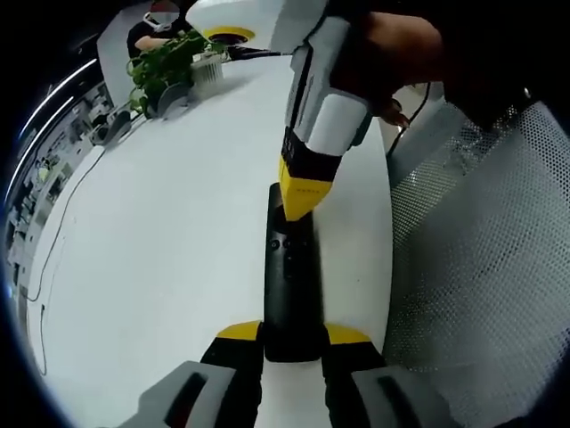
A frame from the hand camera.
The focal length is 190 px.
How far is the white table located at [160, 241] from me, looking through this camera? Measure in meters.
It's about 0.161 m away.
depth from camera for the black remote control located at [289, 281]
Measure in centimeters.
Its depth is about 12.7 cm.
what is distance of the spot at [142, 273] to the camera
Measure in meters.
Maybe 0.142 m.
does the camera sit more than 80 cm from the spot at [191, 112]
nope
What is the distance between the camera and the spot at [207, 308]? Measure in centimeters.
Approximately 12.9 cm.
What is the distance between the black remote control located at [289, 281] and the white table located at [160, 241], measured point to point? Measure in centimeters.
Approximately 14.3 cm.
